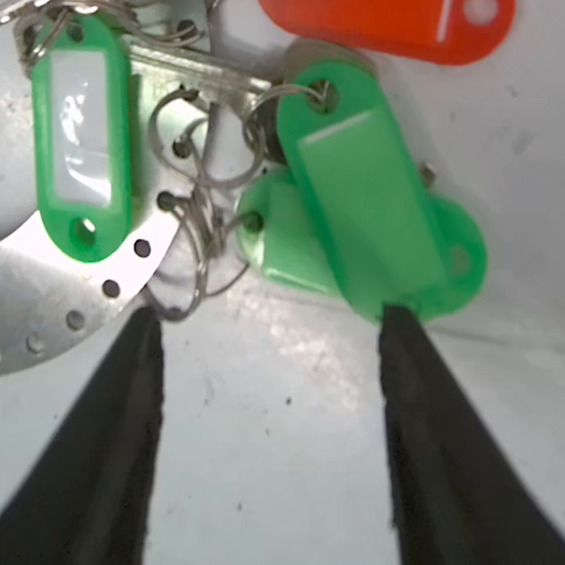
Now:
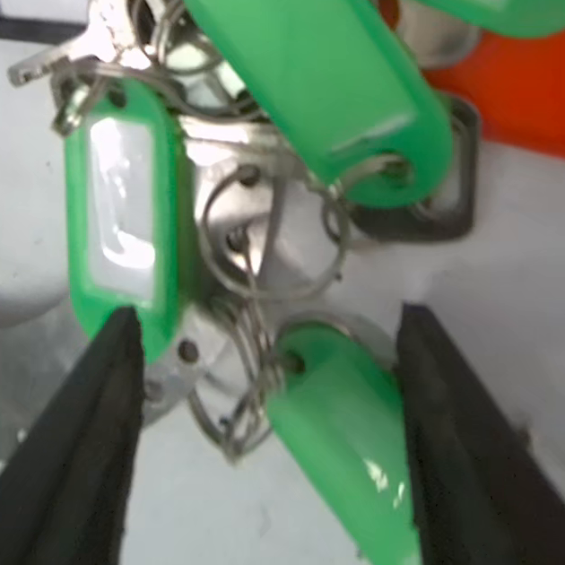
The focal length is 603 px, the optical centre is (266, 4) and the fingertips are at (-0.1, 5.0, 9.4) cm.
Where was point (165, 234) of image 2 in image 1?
[120, 147]
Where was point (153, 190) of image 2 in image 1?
[109, 111]
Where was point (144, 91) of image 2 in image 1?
[101, 25]
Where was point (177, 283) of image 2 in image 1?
[131, 190]
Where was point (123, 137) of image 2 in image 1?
[81, 70]
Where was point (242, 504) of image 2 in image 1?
[190, 378]
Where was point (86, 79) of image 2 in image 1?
[53, 16]
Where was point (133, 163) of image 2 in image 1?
[90, 91]
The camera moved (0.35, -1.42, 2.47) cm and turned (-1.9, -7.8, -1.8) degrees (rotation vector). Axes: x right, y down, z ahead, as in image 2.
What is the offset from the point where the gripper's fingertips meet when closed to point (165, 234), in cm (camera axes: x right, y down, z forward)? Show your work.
Match in image 1: (120, 147)
Lens distortion: small
Corrected for the turn = (120, 147) rotated by (1.9, 7.8, 1.8) degrees = (201, 120)
Shift in y = 120 - 234 = -114 px
Pixels from centre = 120 - 4 = 116 px
Depth = (focal length * move down - pixels from centre * move ahead) / shift = (603 * (-1.42) - 116 * 2.47) / (-114) = (-856.26 - 286.52) / (-114) = -1142.78 / (-114) = 10.0 cm
Right of the camera: about -1.7 cm
Down from the camera: about 3.6 cm
From the fingertips = (right, down, depth) - fingertips = (-1.7, 3.6, 10.0) - (-0.1, 5.0, 9.4) = (-1.6, -1.4, 0.6) cm
Between the fingers? maybe
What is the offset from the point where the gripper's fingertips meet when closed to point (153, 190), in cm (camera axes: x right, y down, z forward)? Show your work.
Match in image 1: (109, 111)
Lens distortion: small
Corrected for the turn = (109, 111) rotated by (1.9, 7.8, 1.8) degrees = (192, 84)
Shift in y = 84 - 190 = -106 px
Pixels from centre = 84 - 4 = 80 px
Depth = (focal length * move down - pixels from centre * move ahead) / shift = (603 * (-1.42) - 80 * 2.47) / (-106) = (-856.26 - 197.6) / (-106) = -1053.86 / (-106) = 9.9 cm
Right of the camera: about -1.9 cm
Down from the camera: about 2.9 cm
From the fingertips = (right, down, depth) - fingertips = (-1.9, 2.9, 9.9) - (-0.1, 5.0, 9.4) = (-1.8, -2.1, 0.5) cm
Between the fingers? maybe
